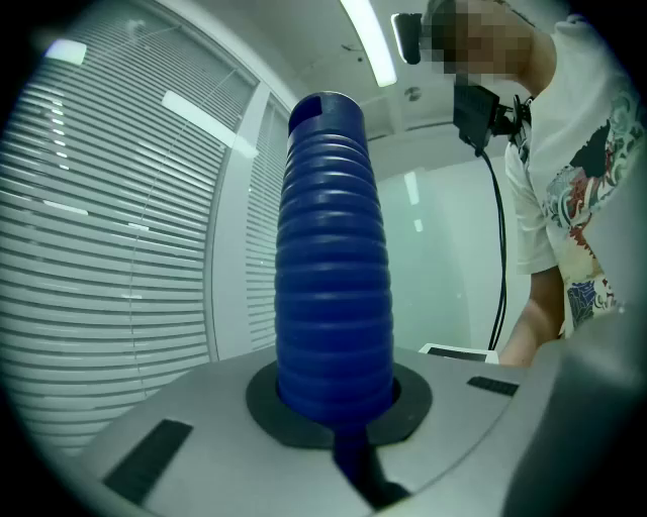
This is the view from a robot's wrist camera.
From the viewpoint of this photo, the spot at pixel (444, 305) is 70.0 cm away.
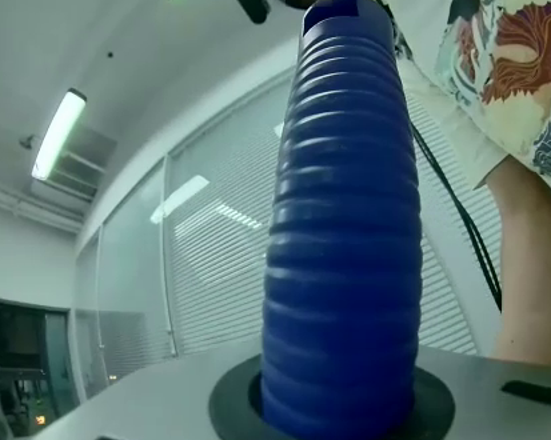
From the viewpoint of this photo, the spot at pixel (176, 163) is 140.4 cm away.
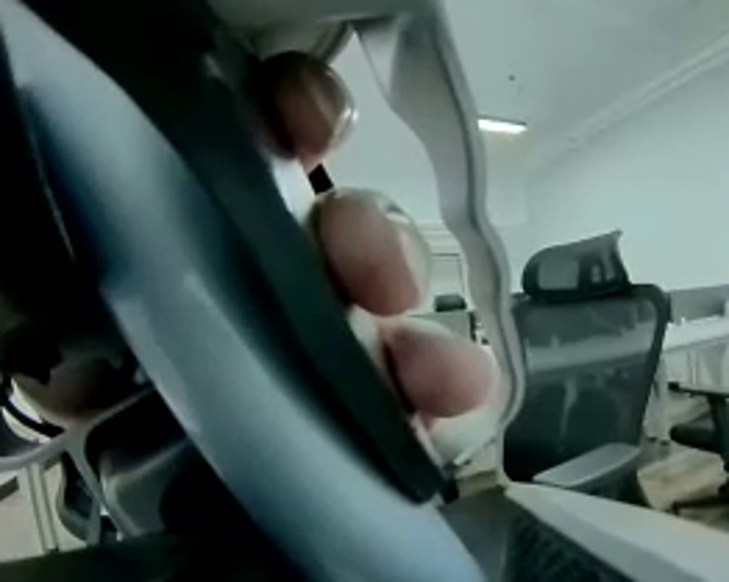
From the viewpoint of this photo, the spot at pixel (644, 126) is 357.7 cm away.
